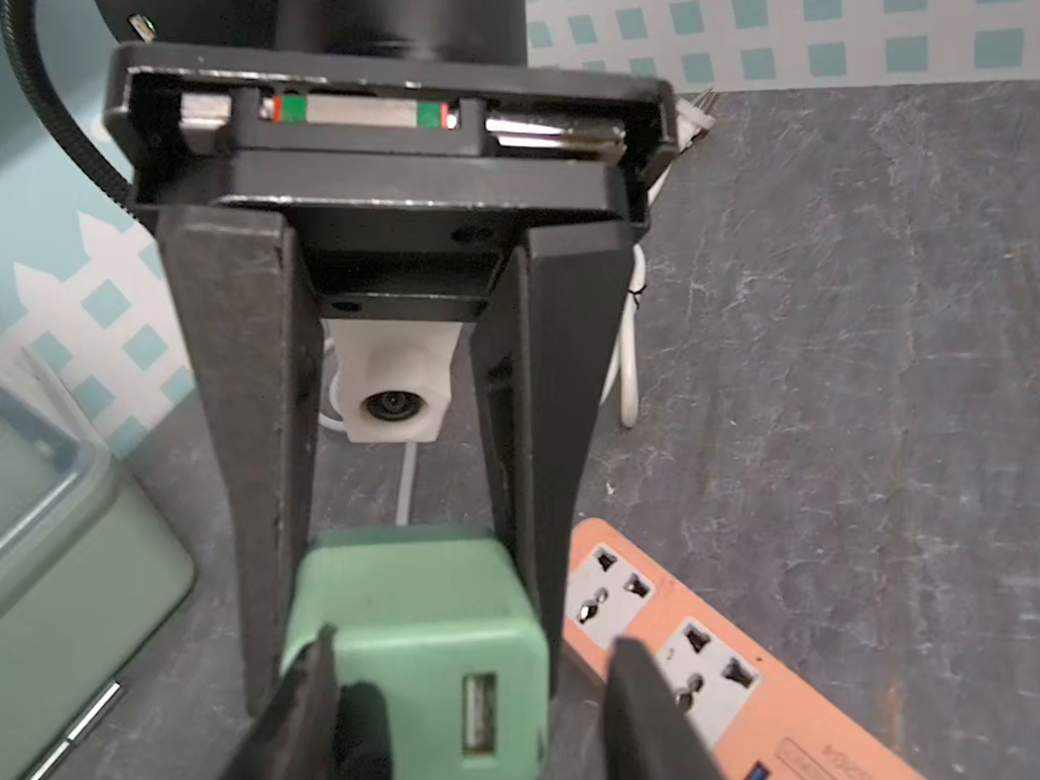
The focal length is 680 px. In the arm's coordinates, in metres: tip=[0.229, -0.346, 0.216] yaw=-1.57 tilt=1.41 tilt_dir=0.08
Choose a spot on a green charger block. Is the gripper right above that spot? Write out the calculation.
Green charger block: at (423, 603)
Spot straight below the gripper: (499, 727)
Error right in the picture ≈ -0.007 m
Error up in the picture ≈ 0.014 m
Picture right, in the arm's axes = (cos(yaw), sin(yaw)) = (cos(-1.57), sin(-1.57)) = (0.001, -1.000)
Picture up, in the arm's axes = (-sin(yaw), cos(yaw)) = (1.000, 0.001)
Move = error right · picture right + error up · picture up = -0.007 · (0.001, -1.000) + 0.014 · (1.000, 0.001) = (0.014, 0.007) m
Goal = tip + move = (0.229, -0.346) + (0.014, 0.007) = (0.243, -0.339) m
Distance to move = √(0.014² + 0.007²) = 0.016 m
Lined up (within 0.02 m)? 0.016 < 0.02, so yes
